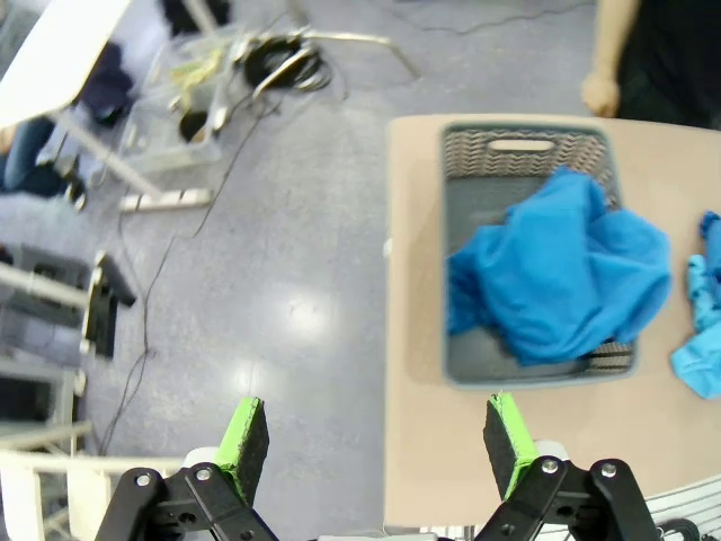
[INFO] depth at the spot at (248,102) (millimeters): 1769
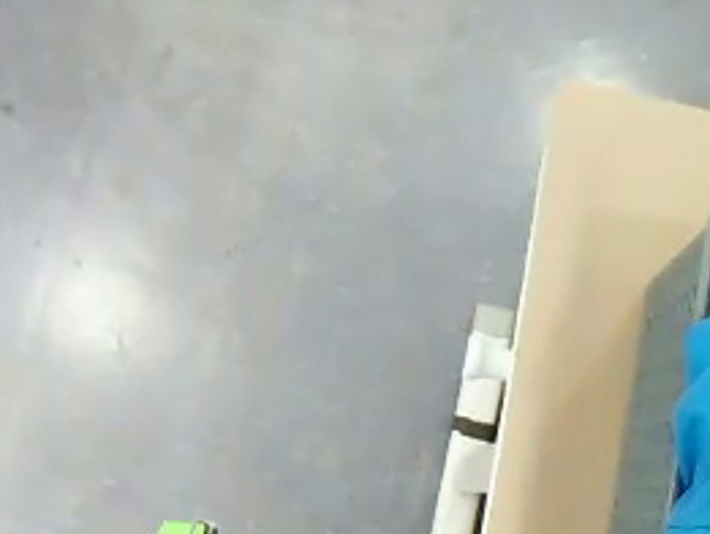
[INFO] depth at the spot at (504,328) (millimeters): 1446
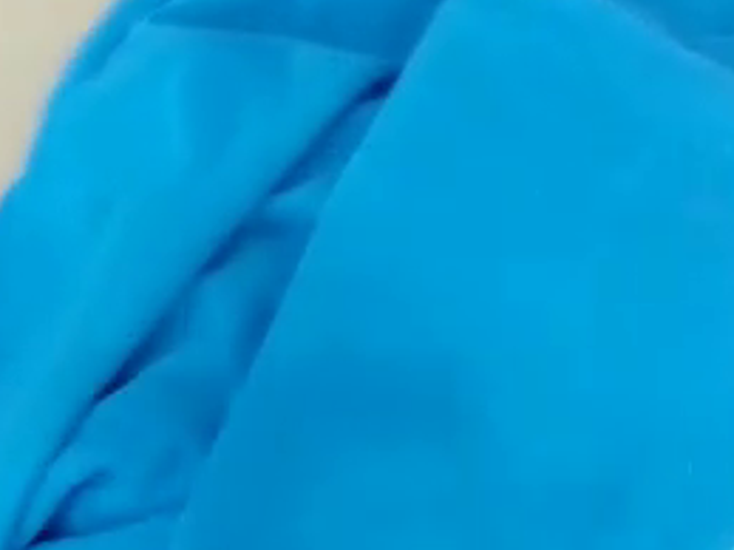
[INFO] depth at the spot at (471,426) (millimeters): 188
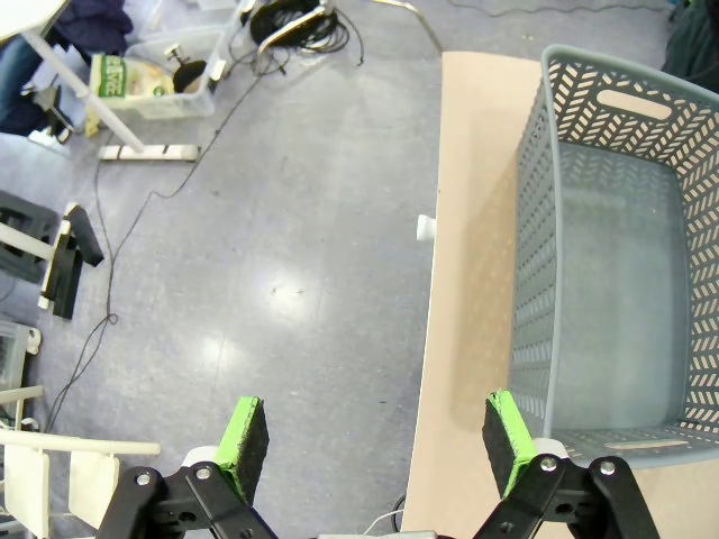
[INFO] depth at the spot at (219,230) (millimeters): 1337
